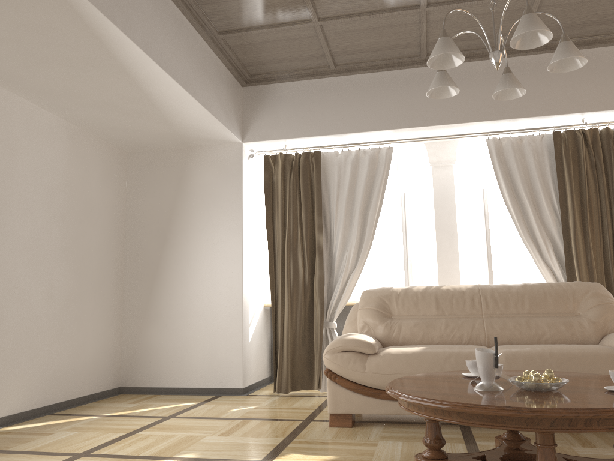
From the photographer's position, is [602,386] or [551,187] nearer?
[602,386]

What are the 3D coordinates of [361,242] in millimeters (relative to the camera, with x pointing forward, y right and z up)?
(4879, 498, -113)

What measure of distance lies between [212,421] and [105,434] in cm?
69

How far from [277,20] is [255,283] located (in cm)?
241

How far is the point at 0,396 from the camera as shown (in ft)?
11.6

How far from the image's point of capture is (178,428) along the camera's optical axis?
3.37 meters

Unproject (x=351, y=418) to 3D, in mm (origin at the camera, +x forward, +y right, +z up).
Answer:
(3323, 275, -1175)

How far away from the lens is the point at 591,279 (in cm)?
427

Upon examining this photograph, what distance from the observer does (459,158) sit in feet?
17.9

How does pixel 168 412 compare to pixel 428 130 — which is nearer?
pixel 168 412

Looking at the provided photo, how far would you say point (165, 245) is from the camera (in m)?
5.03

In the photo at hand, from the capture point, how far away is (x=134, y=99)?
13.0 ft

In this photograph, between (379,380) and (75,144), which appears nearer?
(379,380)

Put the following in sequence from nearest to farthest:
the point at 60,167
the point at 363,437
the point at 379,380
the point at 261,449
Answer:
1. the point at 261,449
2. the point at 363,437
3. the point at 379,380
4. the point at 60,167

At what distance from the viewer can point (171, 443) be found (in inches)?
118

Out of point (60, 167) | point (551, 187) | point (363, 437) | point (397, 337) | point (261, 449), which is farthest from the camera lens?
point (551, 187)

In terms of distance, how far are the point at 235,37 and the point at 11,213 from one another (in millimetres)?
2136

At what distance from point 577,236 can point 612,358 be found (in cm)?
151

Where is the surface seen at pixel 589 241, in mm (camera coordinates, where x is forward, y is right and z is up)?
(4321, 2298, -90)

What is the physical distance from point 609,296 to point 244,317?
2.92 meters

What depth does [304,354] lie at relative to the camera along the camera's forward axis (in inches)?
188

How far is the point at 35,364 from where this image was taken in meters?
3.88

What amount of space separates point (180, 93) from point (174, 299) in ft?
6.51
